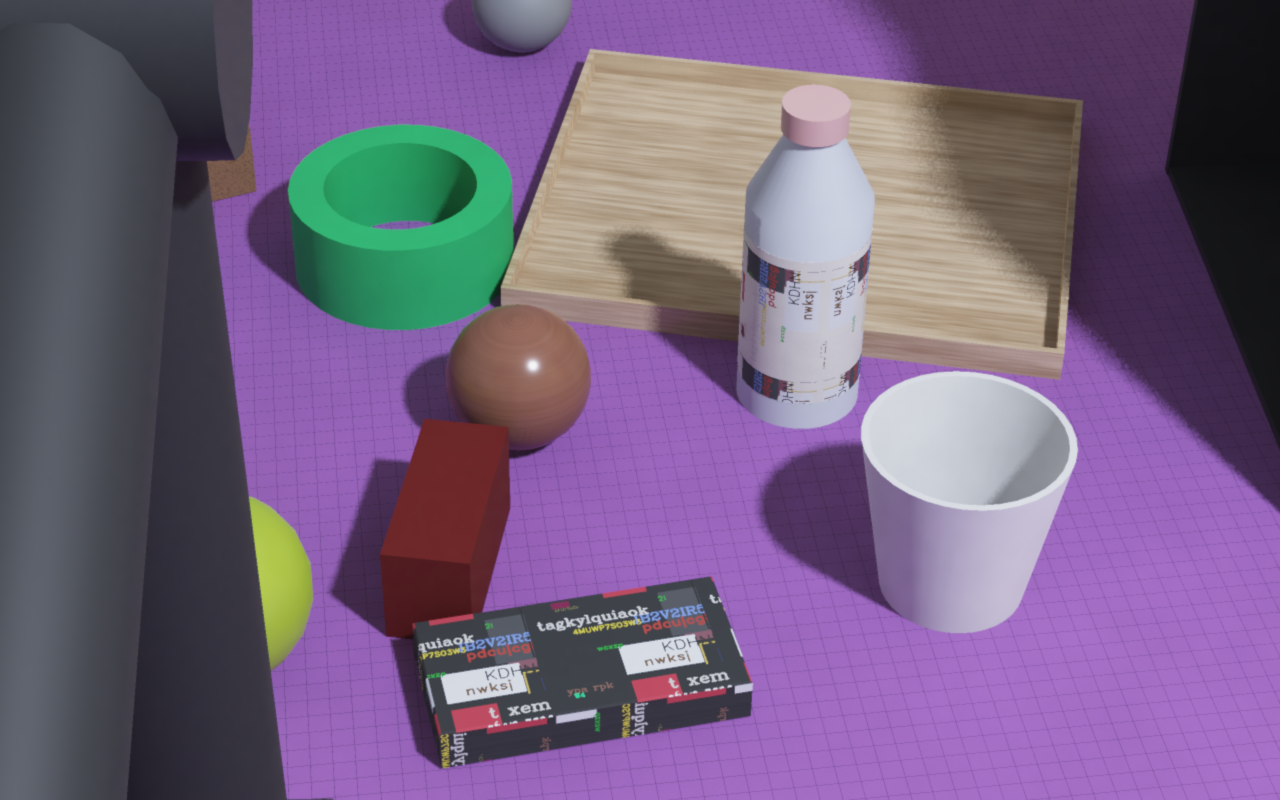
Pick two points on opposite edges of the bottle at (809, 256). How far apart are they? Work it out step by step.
Real size ≈ 5.7 cm
Endpoints: (743, 251), (869, 261)
Apparent size = √((869 - 743)² + (261 - 251)²) = 126 px
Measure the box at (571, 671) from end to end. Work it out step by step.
Real size ≈ 13.0 cm
Endpoints: (424, 696), (737, 644)
Apparent size = √((737 - 424)² + (696 - 644)²) = 317 px
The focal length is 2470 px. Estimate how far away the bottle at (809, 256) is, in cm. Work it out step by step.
Distance from the camera = focal length · real size / apparent size = 2470 · 5.7 / 126 = 111.7 cm
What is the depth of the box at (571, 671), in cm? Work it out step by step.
Distance from the camera = focal length · real size / apparent size = 2470 · 13.0 / 317 = 101.3 cm
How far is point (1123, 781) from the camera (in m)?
0.985
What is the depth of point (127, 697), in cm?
45.8
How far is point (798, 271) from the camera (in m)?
1.097
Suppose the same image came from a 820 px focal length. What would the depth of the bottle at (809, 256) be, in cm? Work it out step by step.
Distance from the camera = focal length · real size / apparent size = 820 · 5.7 / 126 = 37.1 cm
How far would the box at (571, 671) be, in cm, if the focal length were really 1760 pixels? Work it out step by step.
Distance from the camera = focal length · real size / apparent size = 1760 · 13.0 / 317 = 72.2 cm
